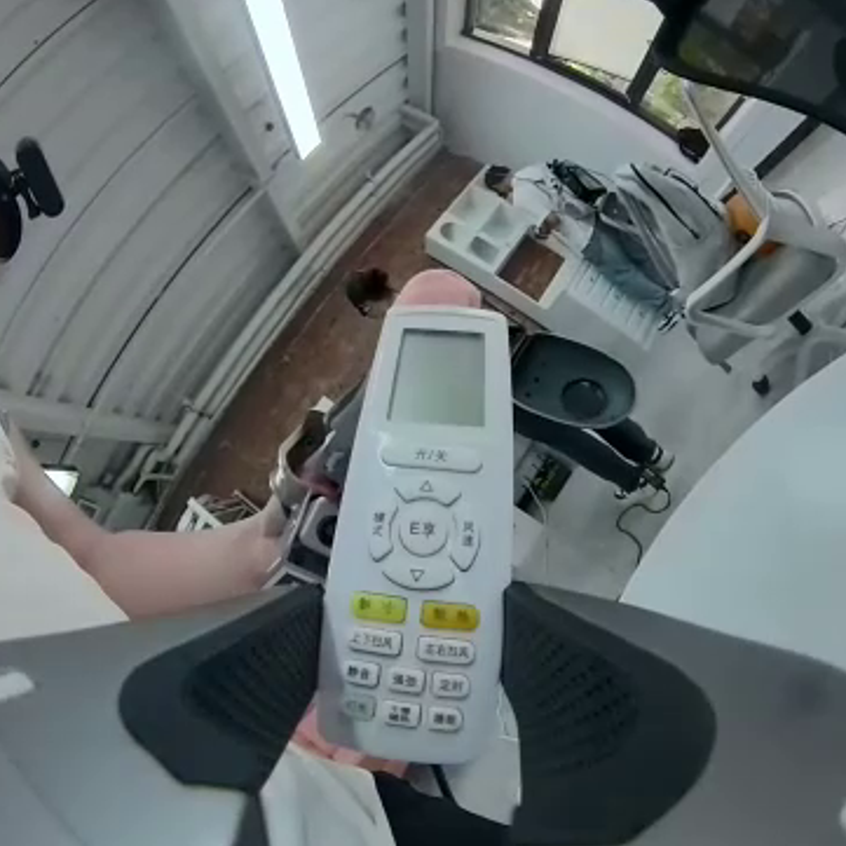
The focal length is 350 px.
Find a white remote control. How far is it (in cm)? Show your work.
Pixel: (423, 554)
Endpoints: (338, 526), (509, 541)
Apparent size = √((509 - 338)² + (541 - 526)²) = 172 px
Actual size ≈ 4.9 cm
Distance from the camera = focal length × actual size / apparent size = 350 × 4.9 / 172 = 10.0 cm
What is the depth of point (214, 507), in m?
2.242
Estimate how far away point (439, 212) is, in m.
3.187
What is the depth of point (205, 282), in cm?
232.7
